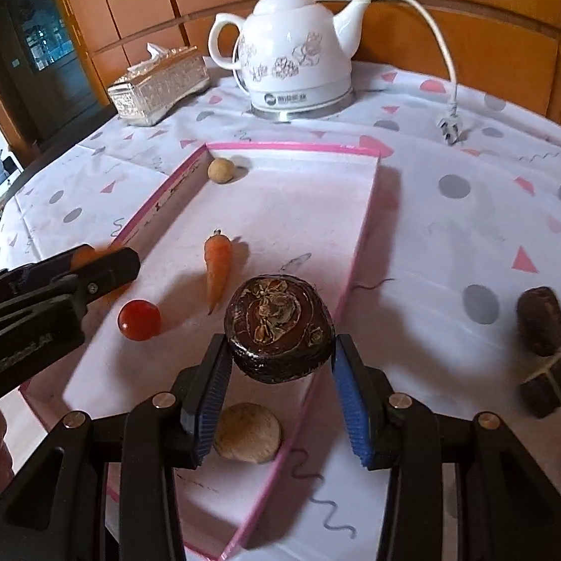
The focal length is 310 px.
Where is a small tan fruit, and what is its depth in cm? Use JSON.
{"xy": [221, 170], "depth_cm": 28.8}
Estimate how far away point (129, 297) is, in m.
0.226
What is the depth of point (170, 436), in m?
0.068
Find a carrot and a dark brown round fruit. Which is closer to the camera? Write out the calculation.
Carrot: at (217, 268), depth ≈ 21.0 cm
Dark brown round fruit: at (280, 330), depth ≈ 11.2 cm
Depths: 11.2 < 21.0
Closer: dark brown round fruit
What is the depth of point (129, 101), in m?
0.451
